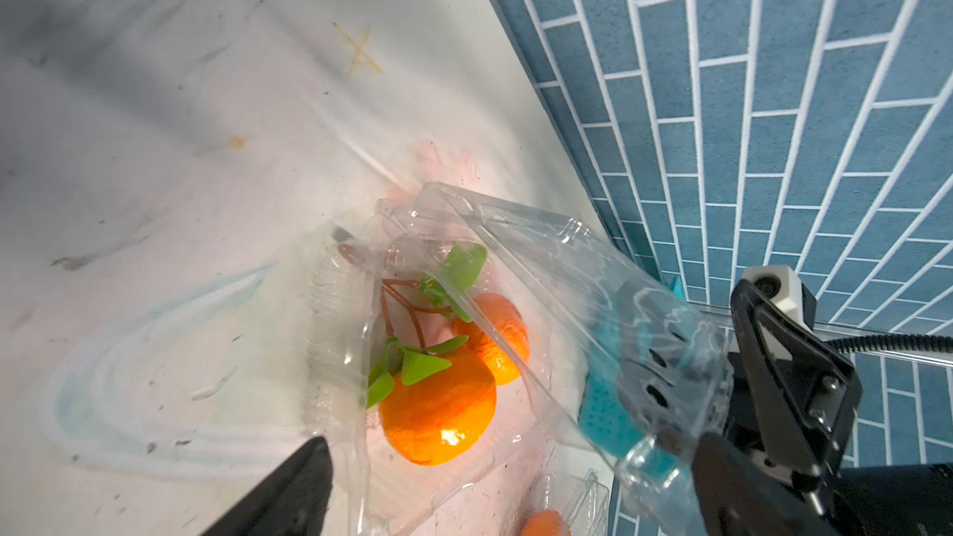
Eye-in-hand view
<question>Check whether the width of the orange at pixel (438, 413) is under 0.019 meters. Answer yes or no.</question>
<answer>no</answer>
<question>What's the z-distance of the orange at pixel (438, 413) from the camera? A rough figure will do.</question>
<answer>roughly 0.18 meters</answer>
